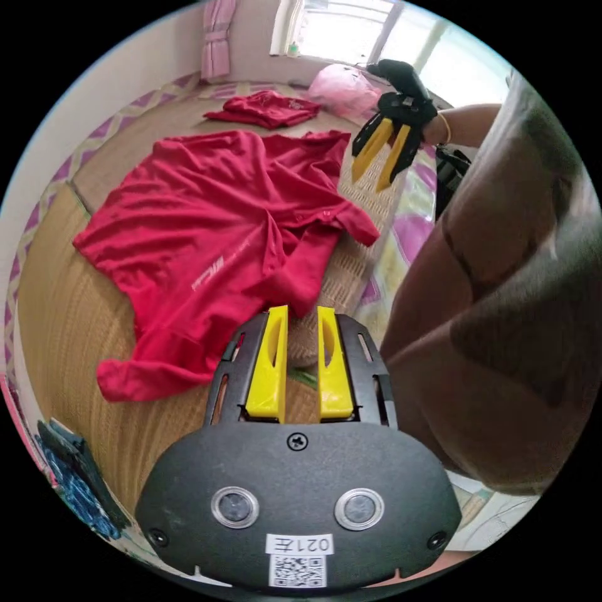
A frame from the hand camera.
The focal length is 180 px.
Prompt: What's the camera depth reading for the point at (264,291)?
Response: It's roughly 0.272 m from the lens.

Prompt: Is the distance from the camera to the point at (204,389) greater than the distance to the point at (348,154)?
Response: No.

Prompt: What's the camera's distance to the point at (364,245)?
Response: Around 0.323 m.

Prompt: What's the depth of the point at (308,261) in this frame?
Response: It's 0.296 m away.

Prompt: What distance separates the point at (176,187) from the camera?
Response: It's roughly 0.296 m from the lens.

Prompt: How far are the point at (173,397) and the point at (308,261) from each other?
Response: About 0.319 m, straight-line.

